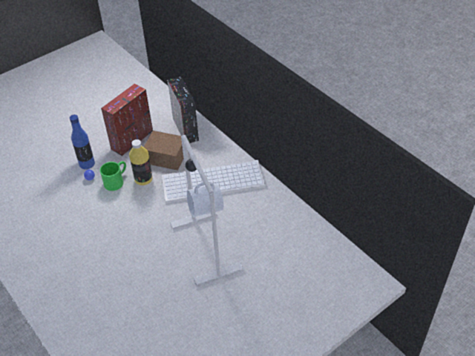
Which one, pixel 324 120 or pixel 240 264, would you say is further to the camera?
pixel 324 120

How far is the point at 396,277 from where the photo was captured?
243.2cm

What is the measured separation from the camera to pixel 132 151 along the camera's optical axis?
7.319ft

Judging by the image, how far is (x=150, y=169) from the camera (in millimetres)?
2301

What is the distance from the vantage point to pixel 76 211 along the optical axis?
2252 millimetres

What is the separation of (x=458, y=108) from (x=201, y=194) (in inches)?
92.13

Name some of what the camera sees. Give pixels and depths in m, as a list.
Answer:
- bottle [81,144]: 2.296 m
- mug [112,175]: 2.257 m

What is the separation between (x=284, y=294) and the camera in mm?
1997

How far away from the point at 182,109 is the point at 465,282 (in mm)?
1527

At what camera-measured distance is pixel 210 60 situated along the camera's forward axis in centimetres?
277.4

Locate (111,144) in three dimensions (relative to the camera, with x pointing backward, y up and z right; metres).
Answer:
(-2.423, 0.127, -0.472)

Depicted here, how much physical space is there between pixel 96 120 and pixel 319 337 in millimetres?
1259

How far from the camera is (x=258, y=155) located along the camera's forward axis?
284.5 centimetres

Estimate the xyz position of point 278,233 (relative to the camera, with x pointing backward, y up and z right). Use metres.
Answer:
(-2.157, -0.187, 0.137)

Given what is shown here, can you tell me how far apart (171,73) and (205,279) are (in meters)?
1.419

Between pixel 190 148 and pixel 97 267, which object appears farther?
pixel 97 267

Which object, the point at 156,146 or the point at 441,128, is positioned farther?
the point at 441,128

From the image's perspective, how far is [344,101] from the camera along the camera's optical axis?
376.3cm
